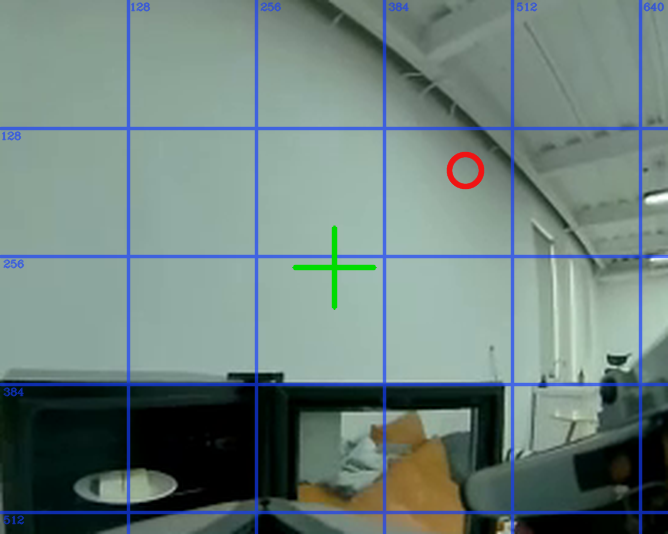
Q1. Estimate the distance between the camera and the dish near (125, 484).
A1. Maybe 42 centimetres.

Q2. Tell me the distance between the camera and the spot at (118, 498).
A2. Close to 39 centimetres.

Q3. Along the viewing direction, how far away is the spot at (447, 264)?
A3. Maybe 207 centimetres.

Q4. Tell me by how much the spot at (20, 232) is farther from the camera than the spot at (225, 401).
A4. About 22 centimetres.

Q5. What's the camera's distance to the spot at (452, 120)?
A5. Maybe 246 centimetres.

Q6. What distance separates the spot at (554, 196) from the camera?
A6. Estimated at 357 centimetres.

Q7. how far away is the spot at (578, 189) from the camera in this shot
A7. About 365 centimetres from the camera.

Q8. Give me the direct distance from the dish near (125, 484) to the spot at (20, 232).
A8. Estimated: 69 centimetres.

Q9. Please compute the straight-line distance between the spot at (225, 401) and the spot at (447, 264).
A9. That's roughly 178 centimetres.

